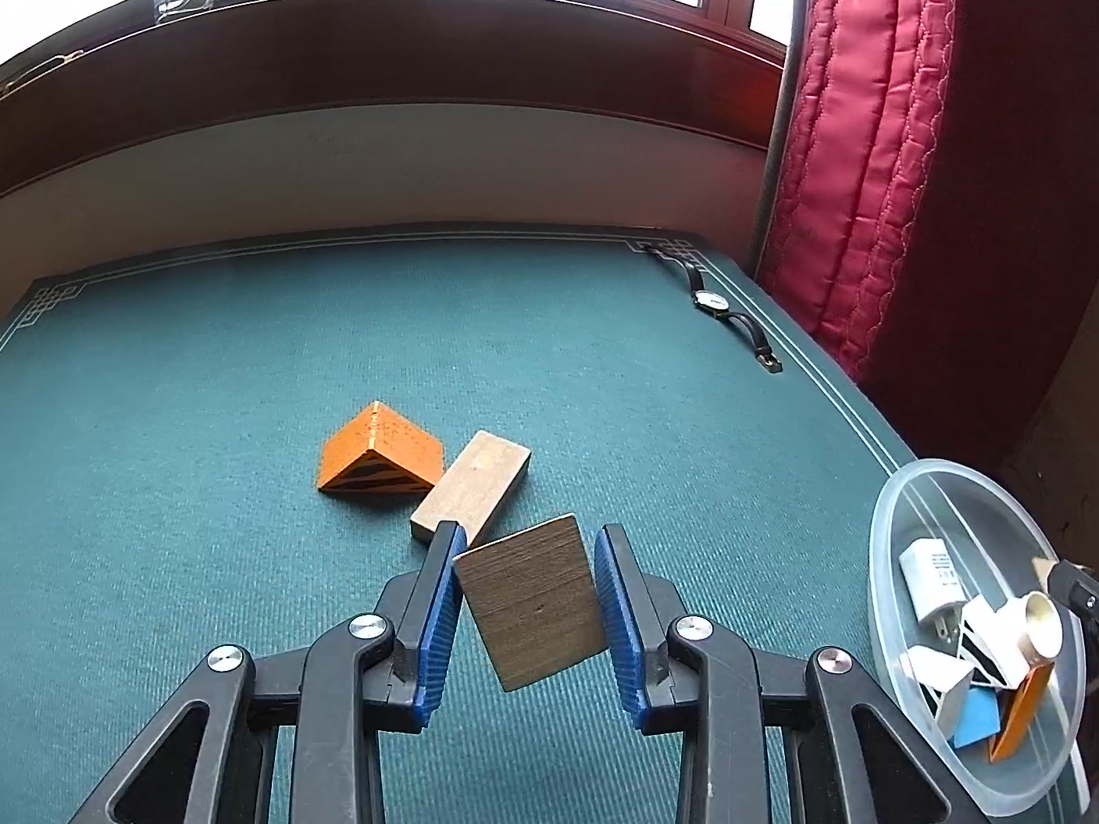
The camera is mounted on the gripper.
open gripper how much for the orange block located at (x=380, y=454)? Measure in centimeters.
Approximately 3.8 centimeters.
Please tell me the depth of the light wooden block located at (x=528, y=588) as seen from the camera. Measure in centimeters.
Depth: 10.3 centimeters.
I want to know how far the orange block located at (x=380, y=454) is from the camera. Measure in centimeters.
Roughly 18.8 centimeters.
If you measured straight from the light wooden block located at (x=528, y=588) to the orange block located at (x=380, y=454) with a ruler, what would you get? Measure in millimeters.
Roughly 106 millimeters.
